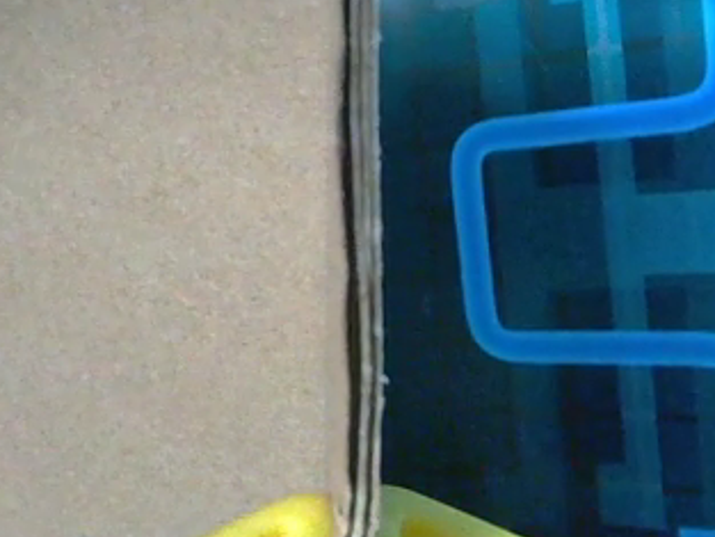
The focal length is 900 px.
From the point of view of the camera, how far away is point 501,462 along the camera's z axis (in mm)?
511

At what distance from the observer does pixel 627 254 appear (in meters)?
0.456

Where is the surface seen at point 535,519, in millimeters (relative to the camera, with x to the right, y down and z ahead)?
(98, 138, 507)

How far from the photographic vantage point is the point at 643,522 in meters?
0.478

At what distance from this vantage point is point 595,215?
460 millimetres

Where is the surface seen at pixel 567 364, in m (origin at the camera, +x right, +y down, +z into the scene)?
(0.111, 0.050, 0.482)

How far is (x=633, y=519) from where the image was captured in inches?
18.93

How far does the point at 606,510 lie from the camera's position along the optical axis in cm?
48.7

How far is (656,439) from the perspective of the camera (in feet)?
1.531

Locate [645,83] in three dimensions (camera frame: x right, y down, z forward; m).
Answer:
(0.141, -0.091, 0.436)

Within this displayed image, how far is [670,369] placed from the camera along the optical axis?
457 millimetres

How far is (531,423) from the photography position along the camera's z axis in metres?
0.498
